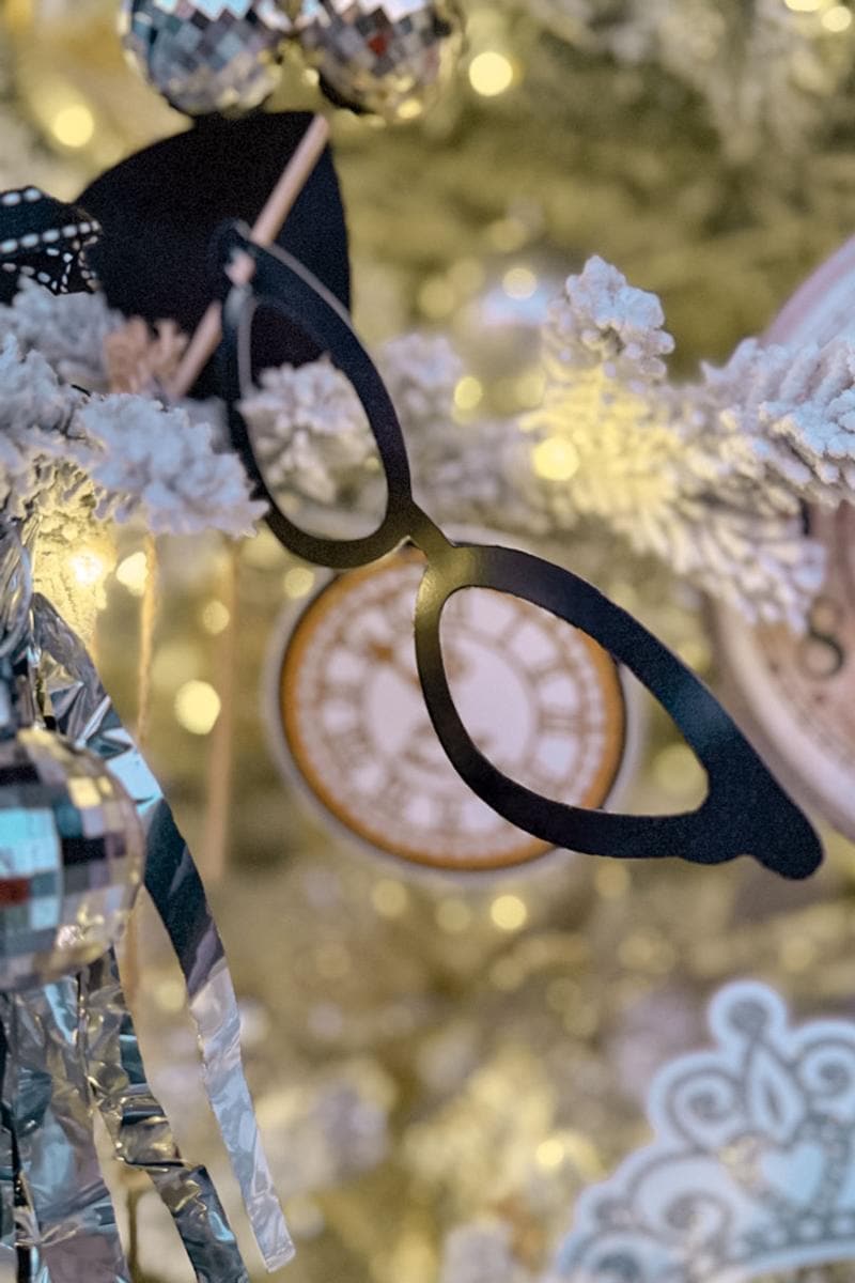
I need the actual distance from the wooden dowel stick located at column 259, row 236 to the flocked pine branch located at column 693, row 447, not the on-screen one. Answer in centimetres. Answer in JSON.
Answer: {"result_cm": 10.6}
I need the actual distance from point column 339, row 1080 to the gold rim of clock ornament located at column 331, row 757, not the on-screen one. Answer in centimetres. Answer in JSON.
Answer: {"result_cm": 8.8}
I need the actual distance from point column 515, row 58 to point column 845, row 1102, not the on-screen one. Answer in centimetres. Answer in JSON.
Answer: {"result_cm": 29.2}
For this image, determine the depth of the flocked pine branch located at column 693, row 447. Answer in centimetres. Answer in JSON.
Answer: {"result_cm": 37.6}
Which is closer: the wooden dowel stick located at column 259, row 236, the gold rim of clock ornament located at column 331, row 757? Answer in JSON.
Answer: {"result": "wooden dowel stick"}
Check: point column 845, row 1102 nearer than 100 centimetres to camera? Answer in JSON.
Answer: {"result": true}
